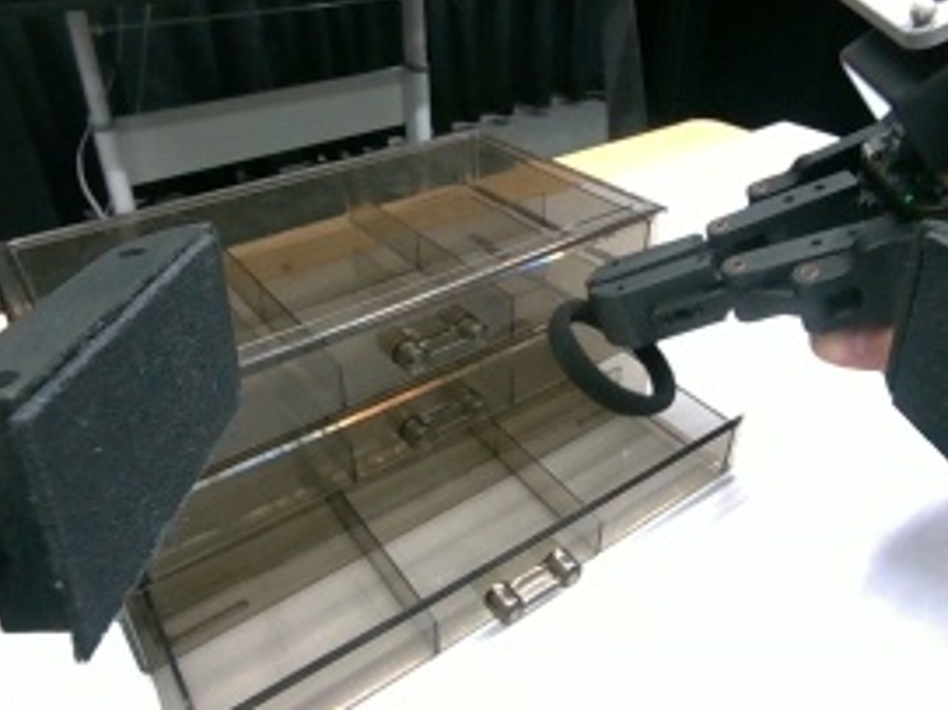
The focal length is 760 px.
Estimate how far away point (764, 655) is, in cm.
25.8
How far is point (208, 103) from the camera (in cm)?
171.8
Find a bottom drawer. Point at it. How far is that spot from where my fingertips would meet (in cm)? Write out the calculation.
Where the fingertips would meet: at (544, 257), depth ≈ 10.8 cm
Bottom drawer: at (480, 480), depth ≈ 31.8 cm
Ahead = object depth − fingertip depth = 31.8 − 10.8 = 21.0 cm
Right of the fingertips ≈ -1.7 cm
Down from the fingertips ≈ 8.4 cm
Total distance = √(ahead² + right² + down²) = √(21.0² + (-1.7)² + 8.4²) = 22.7 cm
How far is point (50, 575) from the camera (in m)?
0.065
